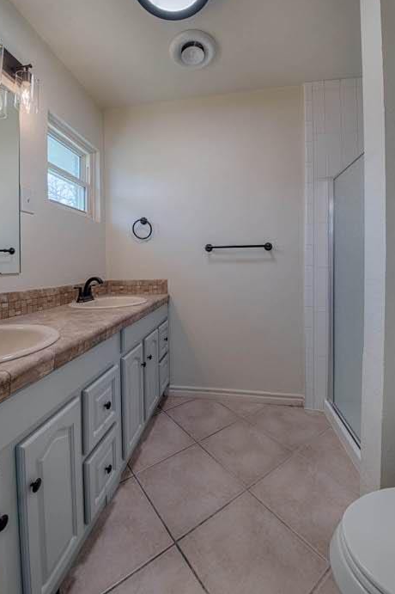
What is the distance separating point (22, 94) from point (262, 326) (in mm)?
1953

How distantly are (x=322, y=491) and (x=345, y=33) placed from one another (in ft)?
7.77

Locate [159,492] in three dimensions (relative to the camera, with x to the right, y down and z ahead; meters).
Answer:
(-0.18, 0.90, 1.23)

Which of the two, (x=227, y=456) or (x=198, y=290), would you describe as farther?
(x=198, y=290)

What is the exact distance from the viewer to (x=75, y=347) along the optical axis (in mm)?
835

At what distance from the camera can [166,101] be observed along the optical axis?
6.48 feet

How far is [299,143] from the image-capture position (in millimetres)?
1869

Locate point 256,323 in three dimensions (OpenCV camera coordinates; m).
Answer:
(0.45, 0.20, 2.01)

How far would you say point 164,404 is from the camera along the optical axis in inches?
79.5

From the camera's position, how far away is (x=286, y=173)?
6.19ft

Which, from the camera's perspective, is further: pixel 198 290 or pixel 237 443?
pixel 198 290

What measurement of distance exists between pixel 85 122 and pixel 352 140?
1861 millimetres

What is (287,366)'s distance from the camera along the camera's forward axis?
78.7 inches

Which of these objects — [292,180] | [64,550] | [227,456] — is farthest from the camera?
[292,180]

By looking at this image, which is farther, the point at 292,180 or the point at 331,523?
the point at 292,180

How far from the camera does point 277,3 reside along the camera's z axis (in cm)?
126

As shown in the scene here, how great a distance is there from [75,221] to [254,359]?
1626 millimetres

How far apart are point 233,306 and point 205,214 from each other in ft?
2.41

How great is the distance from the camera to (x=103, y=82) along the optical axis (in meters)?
1.77

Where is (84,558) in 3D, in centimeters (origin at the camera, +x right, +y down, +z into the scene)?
(-40, 93, 95)

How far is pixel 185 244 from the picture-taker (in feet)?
6.69

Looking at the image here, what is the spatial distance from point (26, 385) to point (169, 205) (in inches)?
65.9

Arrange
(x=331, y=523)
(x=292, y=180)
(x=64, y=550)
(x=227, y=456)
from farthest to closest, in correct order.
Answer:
(x=292, y=180), (x=227, y=456), (x=331, y=523), (x=64, y=550)
